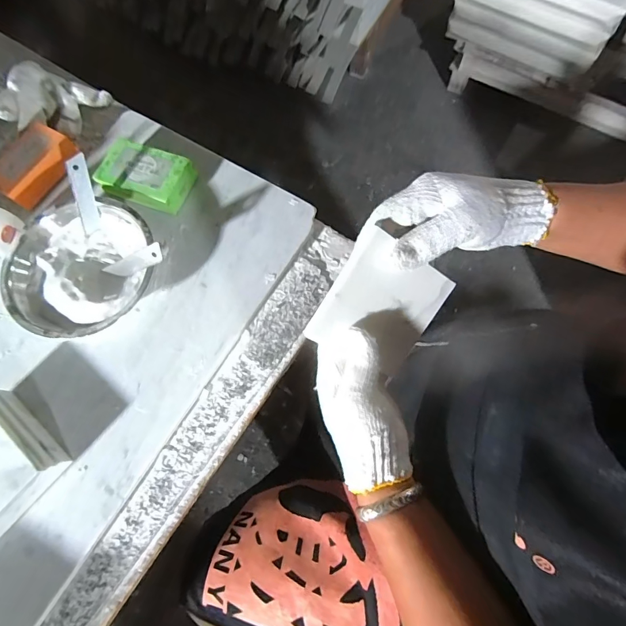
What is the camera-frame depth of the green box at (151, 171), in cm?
43.5
